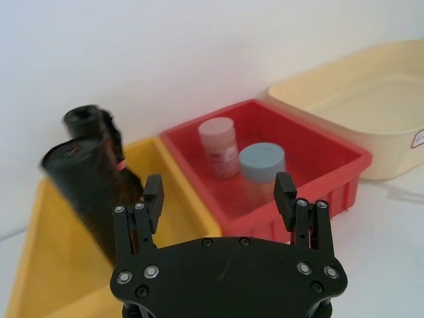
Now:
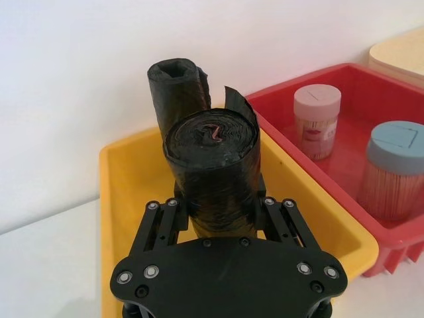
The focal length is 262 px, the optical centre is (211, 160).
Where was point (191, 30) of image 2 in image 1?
[109, 82]
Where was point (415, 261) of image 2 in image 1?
hidden
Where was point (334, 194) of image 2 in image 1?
[205, 199]
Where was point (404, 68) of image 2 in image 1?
[285, 102]
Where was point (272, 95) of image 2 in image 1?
[187, 128]
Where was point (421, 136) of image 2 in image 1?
[270, 152]
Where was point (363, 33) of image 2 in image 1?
[261, 76]
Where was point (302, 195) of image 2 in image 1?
[187, 203]
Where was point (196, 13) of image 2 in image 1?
[111, 70]
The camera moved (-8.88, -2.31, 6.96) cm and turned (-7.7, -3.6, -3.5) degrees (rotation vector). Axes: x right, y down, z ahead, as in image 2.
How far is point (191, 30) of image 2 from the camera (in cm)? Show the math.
Match in image 1: (109, 82)
Lens distortion: small
Corrected for the turn = (109, 82) rotated by (7.7, 3.6, 3.5) degrees = (129, 38)
Shift in x = 129 - 191 = -62 px
Pixels from centre = 129 - 211 = -82 px
Depth = (focal length * move right - pixels from centre * move ahead) / shift = (262 * (-8.88) - (-82) * 6.96) / (-62) = (-2326.56 - (-570.72)) / (-62) = -1755.84 / (-62) = 28.3 cm
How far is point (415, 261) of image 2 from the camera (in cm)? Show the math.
Match in image 1: hidden, so can't triangulate
Depth ~ 22.3 cm
